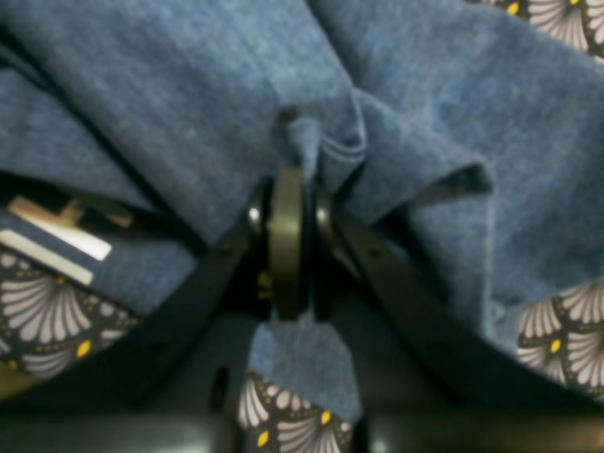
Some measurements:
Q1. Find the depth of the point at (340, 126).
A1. 10.5 centimeters.

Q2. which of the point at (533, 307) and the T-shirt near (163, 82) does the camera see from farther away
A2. The point at (533, 307).

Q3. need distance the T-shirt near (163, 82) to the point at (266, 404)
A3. 12.2 centimeters.

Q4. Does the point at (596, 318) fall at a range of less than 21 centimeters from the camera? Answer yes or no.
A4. Yes.

